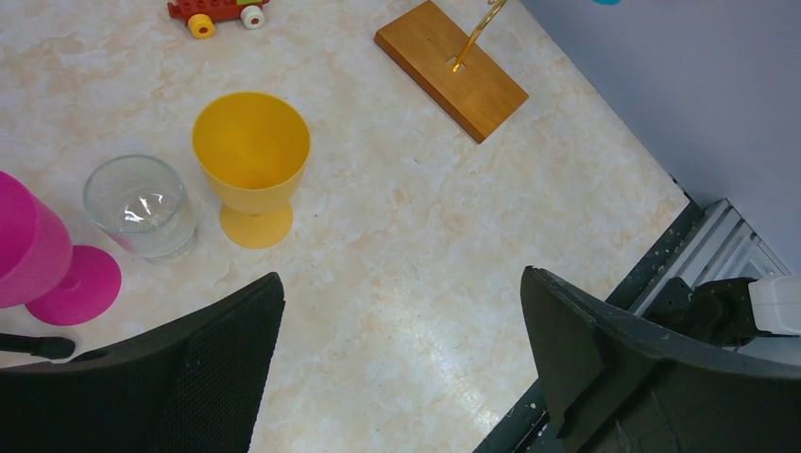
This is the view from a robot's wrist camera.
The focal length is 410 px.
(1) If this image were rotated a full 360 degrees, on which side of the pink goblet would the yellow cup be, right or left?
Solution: right
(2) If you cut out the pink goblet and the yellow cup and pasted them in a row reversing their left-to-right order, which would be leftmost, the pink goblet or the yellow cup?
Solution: the yellow cup
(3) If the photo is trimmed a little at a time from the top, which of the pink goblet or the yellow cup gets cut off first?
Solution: the yellow cup
